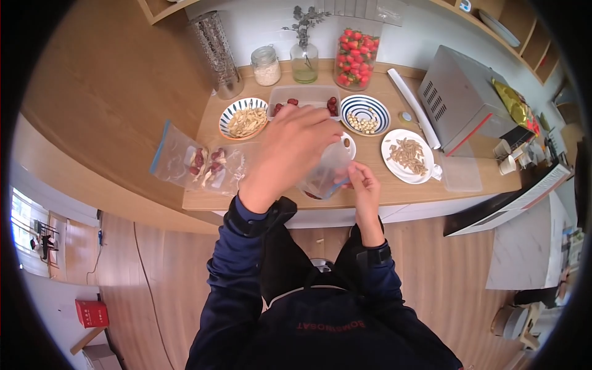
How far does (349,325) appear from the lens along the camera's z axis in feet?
0.88

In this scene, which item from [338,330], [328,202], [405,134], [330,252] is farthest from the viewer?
[330,252]

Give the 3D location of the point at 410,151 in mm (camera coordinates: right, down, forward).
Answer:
(346, -102, 517)

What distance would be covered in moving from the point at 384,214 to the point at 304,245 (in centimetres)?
61.3

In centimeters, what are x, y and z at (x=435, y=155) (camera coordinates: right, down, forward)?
(46.2, -9.8, 52.1)

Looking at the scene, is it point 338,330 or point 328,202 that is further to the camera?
point 328,202

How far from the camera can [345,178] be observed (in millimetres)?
399

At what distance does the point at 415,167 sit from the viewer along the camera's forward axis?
500 mm

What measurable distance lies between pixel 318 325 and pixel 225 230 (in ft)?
0.79

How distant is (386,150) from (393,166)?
56mm

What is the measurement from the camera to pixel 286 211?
281mm

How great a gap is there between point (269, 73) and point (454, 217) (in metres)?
1.59

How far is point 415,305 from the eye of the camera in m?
1.00

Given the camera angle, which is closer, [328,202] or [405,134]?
[328,202]

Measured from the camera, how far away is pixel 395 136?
544 mm

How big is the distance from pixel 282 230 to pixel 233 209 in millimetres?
593

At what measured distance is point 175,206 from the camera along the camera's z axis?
49.4cm

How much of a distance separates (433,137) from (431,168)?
0.12m

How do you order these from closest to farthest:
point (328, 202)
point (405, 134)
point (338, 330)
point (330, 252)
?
1. point (338, 330)
2. point (328, 202)
3. point (405, 134)
4. point (330, 252)

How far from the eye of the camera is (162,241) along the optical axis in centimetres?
115.8

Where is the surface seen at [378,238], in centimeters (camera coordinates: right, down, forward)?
(16.5, 11.5, 36.7)

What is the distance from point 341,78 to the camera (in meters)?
0.61
